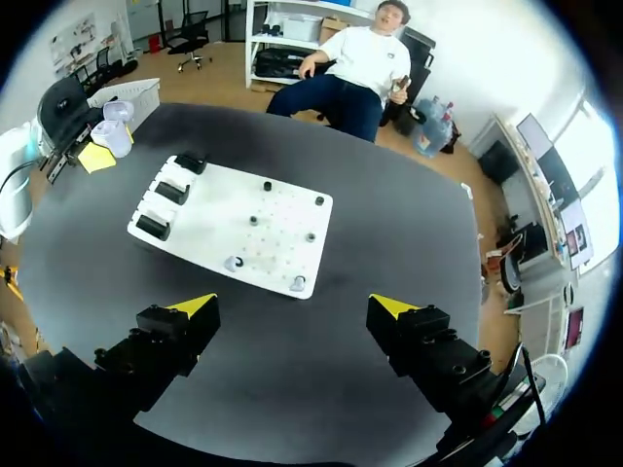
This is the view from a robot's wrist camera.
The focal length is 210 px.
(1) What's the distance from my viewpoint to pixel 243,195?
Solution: It's 29.4 cm away.
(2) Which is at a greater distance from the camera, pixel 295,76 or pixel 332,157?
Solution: Pixel 295,76 is farther.
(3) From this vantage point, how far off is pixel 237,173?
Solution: Roughly 30.9 cm from the viewpoint.
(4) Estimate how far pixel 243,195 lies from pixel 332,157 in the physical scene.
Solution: I get 17.7 cm.
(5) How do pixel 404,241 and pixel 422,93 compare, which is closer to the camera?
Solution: pixel 404,241
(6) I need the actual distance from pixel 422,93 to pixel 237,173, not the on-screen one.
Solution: ~238.5 cm
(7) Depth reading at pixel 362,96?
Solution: Its depth is about 87.5 cm.
